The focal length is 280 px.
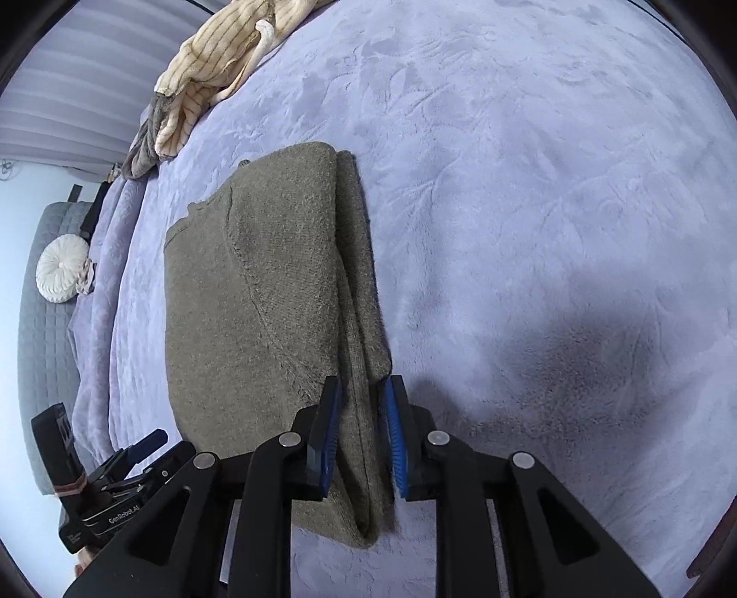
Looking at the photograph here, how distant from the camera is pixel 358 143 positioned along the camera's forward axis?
17.6 centimetres

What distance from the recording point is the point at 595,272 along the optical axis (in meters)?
0.092

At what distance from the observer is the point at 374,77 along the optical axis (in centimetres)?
16.7

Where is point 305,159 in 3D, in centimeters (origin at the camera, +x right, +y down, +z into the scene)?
(-3.7, -9.9, 16.5)

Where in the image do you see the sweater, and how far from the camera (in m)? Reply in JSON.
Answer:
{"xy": [257, 298], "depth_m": 0.171}

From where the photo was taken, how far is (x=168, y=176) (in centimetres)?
39.0

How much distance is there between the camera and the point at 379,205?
0.165 meters

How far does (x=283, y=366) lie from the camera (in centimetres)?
15.4

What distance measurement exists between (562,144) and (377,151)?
0.386 feet

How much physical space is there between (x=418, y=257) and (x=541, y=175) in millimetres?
82

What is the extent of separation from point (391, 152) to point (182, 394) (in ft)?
0.831

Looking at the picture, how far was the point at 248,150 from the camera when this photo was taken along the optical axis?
0.801 ft

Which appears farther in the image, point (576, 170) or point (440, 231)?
point (440, 231)

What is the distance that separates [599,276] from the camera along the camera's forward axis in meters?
0.090

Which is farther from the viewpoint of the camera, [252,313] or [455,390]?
[252,313]

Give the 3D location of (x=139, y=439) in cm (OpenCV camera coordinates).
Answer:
(-47.1, 27.6, 40.9)

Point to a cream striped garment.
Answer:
(220, 69)

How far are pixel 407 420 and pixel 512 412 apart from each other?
0.062m

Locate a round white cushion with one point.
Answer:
(61, 266)

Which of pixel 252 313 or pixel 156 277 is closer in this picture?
pixel 252 313
